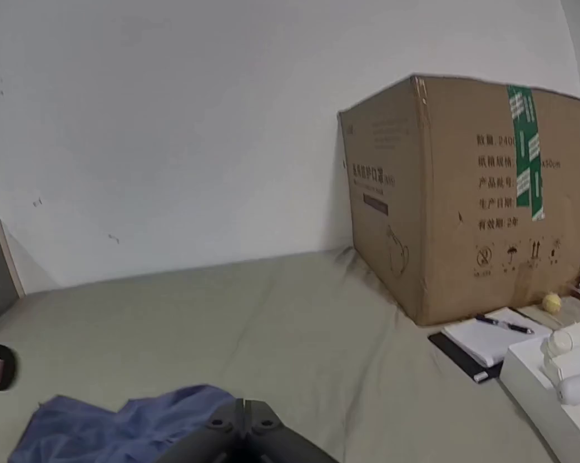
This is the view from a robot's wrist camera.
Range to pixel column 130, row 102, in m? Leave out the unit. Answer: 1.016
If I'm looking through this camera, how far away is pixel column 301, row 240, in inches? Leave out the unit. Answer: 47.0
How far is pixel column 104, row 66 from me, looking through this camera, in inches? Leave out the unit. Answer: 38.1
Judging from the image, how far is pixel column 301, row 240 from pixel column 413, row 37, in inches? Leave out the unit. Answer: 36.2
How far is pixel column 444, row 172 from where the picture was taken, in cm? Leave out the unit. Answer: 55.4
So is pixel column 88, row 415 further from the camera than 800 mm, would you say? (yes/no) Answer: No
